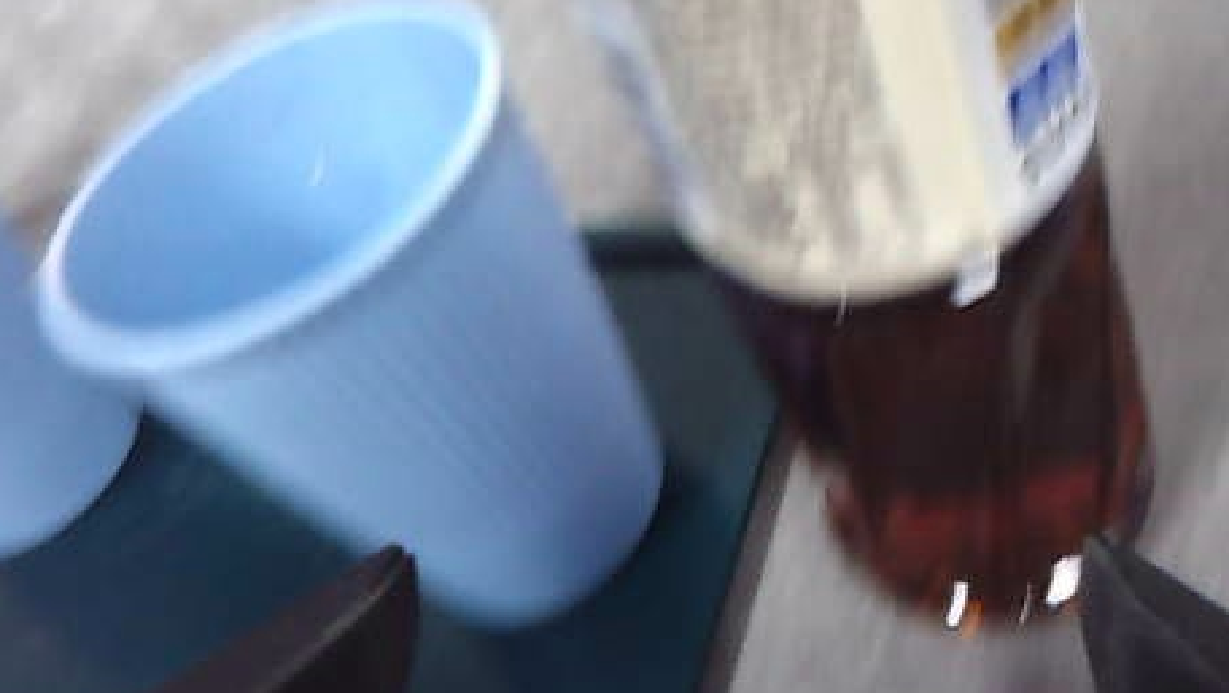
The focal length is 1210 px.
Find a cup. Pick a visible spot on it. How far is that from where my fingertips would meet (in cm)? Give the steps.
Where the fingertips would meet: pixel (756, 582), depth ≈ 12.3 cm
Cup: pixel (308, 227), depth ≈ 25.1 cm
Ahead = object depth − fingertip depth = 25.1 − 12.3 = 12.8 cm
Right of the fingertips ≈ -9.1 cm
Down from the fingertips ≈ -4.3 cm
Straight-line distance = √(ahead² + right² + down²) = √(12.8² + (-9.1)² + (-4.3)²) = 16.3 cm
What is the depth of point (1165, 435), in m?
0.244
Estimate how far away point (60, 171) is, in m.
0.457
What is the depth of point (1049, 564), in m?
0.206
